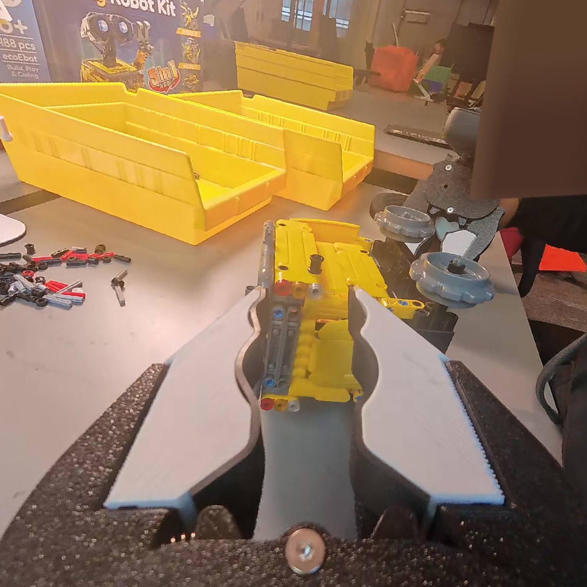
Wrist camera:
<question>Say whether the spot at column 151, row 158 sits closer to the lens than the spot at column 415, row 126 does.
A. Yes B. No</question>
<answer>A</answer>
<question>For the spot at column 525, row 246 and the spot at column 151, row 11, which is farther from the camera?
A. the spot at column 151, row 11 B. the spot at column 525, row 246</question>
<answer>B</answer>
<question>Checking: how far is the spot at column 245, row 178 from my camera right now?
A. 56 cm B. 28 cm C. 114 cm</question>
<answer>A</answer>
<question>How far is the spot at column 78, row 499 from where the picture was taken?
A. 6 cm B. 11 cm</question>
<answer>A</answer>
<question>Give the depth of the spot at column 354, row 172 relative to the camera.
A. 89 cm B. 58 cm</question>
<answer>B</answer>
